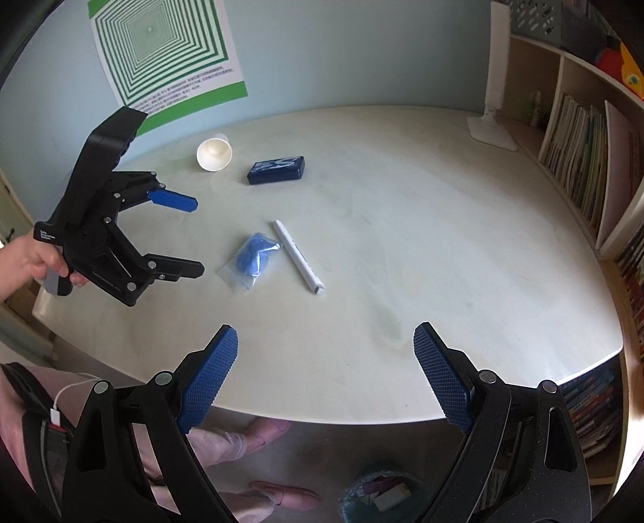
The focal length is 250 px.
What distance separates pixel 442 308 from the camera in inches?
8.91

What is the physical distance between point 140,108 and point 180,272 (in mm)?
821

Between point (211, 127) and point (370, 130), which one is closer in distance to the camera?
point (370, 130)

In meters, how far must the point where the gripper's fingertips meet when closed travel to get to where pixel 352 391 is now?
0.104

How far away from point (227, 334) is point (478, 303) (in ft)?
0.783

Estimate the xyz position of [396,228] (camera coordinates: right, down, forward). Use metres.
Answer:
(0.089, -0.042, 0.296)

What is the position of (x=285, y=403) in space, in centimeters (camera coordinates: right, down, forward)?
(-3.6, 12.8, 19.5)

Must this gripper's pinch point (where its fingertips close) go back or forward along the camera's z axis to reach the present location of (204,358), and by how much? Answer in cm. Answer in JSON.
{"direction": "back", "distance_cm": 4.5}

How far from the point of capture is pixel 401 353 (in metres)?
0.208

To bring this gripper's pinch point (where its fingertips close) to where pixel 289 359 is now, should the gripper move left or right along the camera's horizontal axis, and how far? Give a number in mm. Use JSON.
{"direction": "left", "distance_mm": 35}

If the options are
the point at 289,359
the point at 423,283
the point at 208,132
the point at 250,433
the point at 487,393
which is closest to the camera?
the point at 487,393

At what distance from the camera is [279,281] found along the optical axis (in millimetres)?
273

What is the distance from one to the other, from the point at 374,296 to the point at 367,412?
0.115 metres

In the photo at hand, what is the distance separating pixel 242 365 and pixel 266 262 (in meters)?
0.120

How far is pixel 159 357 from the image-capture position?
231 mm

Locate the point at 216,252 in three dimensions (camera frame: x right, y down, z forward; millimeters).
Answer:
(-149, -14, 315)

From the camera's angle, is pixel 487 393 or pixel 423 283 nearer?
pixel 487 393

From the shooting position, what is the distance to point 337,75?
20.00 inches

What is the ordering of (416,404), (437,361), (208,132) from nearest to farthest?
(437,361) < (416,404) < (208,132)

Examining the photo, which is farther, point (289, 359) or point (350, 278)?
point (350, 278)

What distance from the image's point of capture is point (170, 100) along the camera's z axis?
537 millimetres

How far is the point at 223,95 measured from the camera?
1.812ft

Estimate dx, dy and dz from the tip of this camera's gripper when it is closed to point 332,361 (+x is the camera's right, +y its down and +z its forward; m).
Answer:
(0.006, 0.055, 0.084)

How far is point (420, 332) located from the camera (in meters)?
0.105

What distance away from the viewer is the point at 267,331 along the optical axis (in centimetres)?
23.9

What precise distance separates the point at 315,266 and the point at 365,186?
157 millimetres

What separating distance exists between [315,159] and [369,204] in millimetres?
157
